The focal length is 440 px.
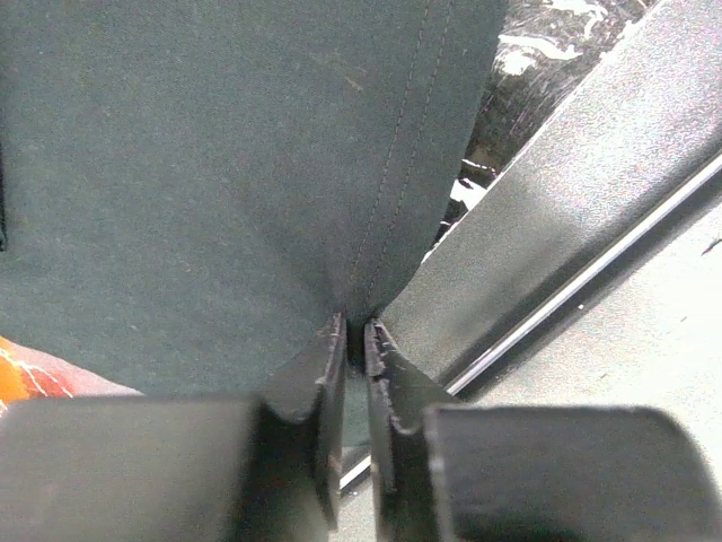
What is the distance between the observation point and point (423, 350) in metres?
0.148

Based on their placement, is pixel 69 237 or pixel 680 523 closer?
pixel 680 523

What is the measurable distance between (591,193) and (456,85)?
0.153 feet

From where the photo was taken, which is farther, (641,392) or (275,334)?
(275,334)

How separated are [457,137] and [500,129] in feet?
0.038

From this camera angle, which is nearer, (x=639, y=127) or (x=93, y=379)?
(x=639, y=127)

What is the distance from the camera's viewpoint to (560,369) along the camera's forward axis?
0.135 meters

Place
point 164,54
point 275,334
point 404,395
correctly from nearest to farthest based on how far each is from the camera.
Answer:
1. point 404,395
2. point 164,54
3. point 275,334

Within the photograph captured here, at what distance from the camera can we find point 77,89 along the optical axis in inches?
5.81

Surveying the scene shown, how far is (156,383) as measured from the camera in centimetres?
19.0

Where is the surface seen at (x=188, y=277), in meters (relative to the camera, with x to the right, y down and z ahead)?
(-0.065, 0.001, 0.163)

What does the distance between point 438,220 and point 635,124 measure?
0.056 meters

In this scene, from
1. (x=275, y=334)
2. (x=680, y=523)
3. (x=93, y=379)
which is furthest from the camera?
(x=93, y=379)

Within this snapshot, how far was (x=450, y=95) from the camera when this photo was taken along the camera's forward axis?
0.118 meters

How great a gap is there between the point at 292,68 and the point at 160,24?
4.4 centimetres

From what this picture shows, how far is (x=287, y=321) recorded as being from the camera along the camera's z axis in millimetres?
158

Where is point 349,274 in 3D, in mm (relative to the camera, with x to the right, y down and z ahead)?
(-4, 0, 143)

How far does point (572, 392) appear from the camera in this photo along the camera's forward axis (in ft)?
0.443

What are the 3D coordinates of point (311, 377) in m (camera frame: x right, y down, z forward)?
(-0.010, 0.020, 0.085)

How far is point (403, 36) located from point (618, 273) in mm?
88

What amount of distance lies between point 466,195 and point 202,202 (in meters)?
0.088

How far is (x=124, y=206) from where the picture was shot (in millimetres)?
160

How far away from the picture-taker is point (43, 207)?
170 mm
